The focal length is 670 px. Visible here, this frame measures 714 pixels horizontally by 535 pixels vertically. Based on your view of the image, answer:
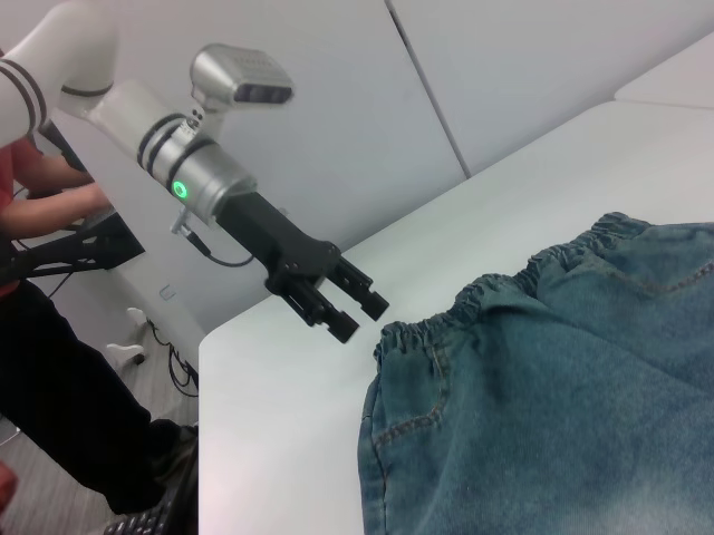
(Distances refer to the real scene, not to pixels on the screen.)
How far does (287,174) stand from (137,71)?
197mm

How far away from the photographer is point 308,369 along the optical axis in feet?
2.069

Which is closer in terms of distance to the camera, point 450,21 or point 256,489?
point 256,489

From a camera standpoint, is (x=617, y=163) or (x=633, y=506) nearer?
(x=633, y=506)

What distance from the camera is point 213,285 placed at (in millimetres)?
853

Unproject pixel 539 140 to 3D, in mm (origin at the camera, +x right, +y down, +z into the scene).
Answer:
(222, -163, 862)

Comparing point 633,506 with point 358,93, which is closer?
point 633,506

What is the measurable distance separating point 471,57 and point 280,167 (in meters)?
0.261

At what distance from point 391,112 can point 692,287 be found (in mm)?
447

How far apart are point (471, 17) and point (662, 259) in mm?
416

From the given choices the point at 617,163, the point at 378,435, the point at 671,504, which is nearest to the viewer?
the point at 671,504

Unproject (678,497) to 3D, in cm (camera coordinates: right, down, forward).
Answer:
(14.8, 10.8, 32.2)

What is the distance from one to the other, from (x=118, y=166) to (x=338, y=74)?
0.878 ft

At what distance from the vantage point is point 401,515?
401mm

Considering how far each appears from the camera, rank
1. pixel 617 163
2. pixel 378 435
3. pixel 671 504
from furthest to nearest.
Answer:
pixel 617 163, pixel 378 435, pixel 671 504

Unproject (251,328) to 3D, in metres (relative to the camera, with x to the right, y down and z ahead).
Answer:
(-0.133, 0.070, 0.794)

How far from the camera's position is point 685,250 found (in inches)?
19.06

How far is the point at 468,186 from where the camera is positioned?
0.849m

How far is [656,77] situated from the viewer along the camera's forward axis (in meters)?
0.849

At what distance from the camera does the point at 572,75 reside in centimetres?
84.8

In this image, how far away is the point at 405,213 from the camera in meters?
0.867

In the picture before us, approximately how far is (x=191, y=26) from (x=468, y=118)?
341mm

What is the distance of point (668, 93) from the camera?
782 millimetres
